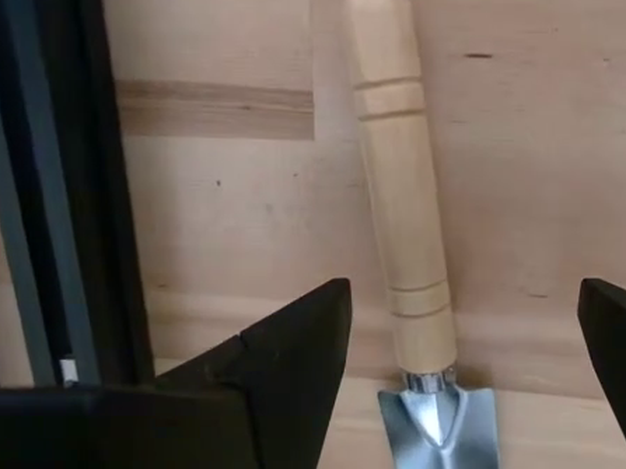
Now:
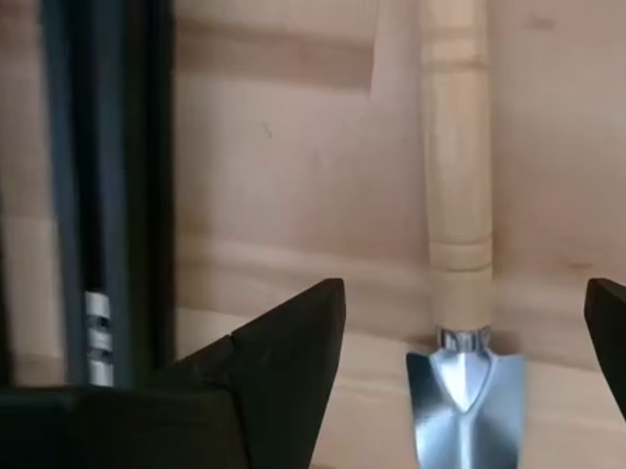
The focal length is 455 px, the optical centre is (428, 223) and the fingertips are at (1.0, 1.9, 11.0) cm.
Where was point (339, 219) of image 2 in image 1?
[298, 266]
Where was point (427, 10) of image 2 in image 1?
[356, 65]
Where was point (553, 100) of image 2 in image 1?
[499, 134]
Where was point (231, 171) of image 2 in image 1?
[189, 227]
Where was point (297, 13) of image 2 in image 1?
[234, 69]
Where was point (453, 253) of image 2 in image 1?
[411, 298]
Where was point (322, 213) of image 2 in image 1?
[281, 262]
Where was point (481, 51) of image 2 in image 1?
[415, 96]
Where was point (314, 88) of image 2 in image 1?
[258, 141]
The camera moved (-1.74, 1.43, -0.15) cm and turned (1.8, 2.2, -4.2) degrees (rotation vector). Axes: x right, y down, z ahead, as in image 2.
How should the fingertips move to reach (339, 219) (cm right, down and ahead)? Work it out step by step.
Same point in image 1: (298, 266)
Lens distortion: small
Without the rotation = (298, 266) rotated by (-1.8, -2.2, 4.2) degrees = (275, 271)
Disparity in x = 275 − 339 = -64 px
Pixels from centre = 275 − 428 = -153 px
Depth = (focal length × move right − pixels from centre × move ahead) / disparity = (455 × (-1.74) − (-153) × (-0.15)) / (-64) = (-791.7 − 22.95) / (-64) = -814.65 / (-64) = 12.7 cm
Right of the camera = (x − centre x) × depth / focal length = (339 − 428) × 12.7 / 455 = -2.5 cm
Down from the camera = (y − centre y) × depth / focal length = (219 − 223) × 12.7 / 455 = -0.1 cm
From the fingertips = (right, down, depth) − fingertips = (-2.5, -0.1, 12.7) − (1.0, 1.9, 11.0) = (-3.5, -2.0, 1.7) cm
Is that point where the fingertips would close? no
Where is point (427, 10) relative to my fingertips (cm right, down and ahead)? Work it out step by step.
Same point in image 1: (356, 65)
Lens distortion: small
Without the rotation = (356, 65) rotated by (-1.8, -2.2, 4.2) degrees = (350, 74)
Disparity in x = 350 − 427 = -77 px
Pixels from centre = 350 − 428 = -78 px
Depth = (focal length × move right − pixels from centre × move ahead) / disparity = (455 × (-1.74) − (-78) × (-0.15)) / (-77) = (-791.7 − 11.7) / (-77) = -803.4 / (-77) = 10.4 cm
Right of the camera = (x − centre x) × depth / focal length = (427 − 428) × 10.4 / 455 = 0.0 cm
Down from the camera = (y − centre y) × depth / focal length = (10 − 223) × 10.4 / 455 = -4.9 cm
From the fingertips = (right, down, depth) − fingertips = (0.0, -4.9, 10.4) − (1.0, 1.9, 11.0) = (-1.0, -6.8, -0.6) cm
Is that point where the fingertips would close? no
